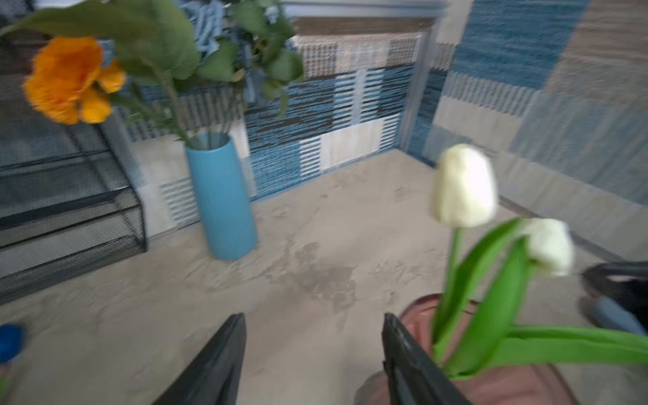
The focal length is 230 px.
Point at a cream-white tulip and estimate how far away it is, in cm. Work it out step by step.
Pixel: (464, 198)
Edges: (465, 144), (465, 227)
Size in the image = 227 − 144 = 83 px
Physical size ≈ 4.4 cm
Distance from the camera = focal length × physical size ÷ size in the image = 230 × 4.4 ÷ 83 = 12.2 cm
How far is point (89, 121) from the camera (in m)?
0.208
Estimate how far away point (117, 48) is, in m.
0.198
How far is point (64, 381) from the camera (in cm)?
30.1
